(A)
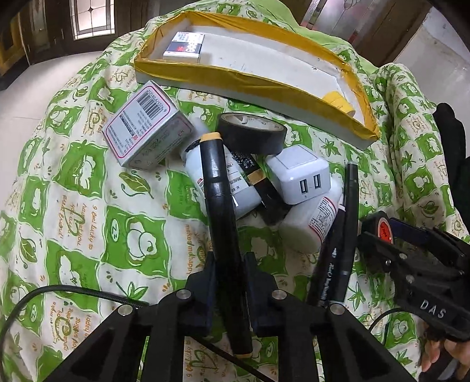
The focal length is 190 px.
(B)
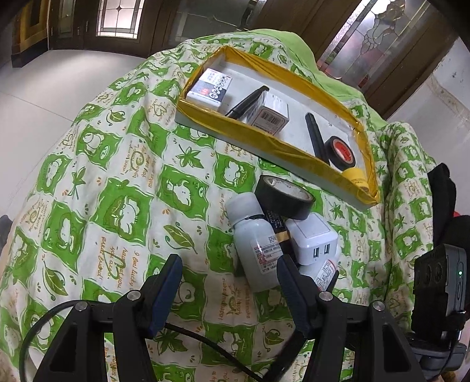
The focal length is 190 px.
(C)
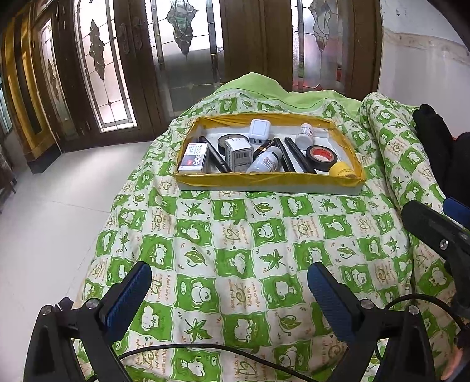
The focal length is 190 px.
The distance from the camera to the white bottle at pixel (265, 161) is 274 mm.
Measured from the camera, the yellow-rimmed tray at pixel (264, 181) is 260 mm away.
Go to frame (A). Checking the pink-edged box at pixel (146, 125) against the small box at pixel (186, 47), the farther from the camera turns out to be the small box.
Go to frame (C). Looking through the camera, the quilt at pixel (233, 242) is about 222 mm away.
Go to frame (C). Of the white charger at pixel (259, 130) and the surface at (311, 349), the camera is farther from the white charger at pixel (259, 130).
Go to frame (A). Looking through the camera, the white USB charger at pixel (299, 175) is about 123 mm away.
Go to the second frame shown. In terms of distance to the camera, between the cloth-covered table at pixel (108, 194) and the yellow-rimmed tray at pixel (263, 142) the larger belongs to the yellow-rimmed tray.
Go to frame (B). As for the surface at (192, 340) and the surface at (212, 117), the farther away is the surface at (212, 117).
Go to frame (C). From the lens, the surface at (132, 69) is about 1084 mm away.
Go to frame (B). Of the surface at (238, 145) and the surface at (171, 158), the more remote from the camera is the surface at (238, 145).
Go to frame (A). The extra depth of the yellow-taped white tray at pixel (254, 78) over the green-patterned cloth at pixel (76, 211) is 56 mm.
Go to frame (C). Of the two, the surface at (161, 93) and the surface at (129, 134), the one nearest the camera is the surface at (161, 93).
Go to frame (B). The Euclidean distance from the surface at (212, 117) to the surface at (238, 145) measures 44 mm.
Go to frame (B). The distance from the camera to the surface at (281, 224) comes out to 162 mm.
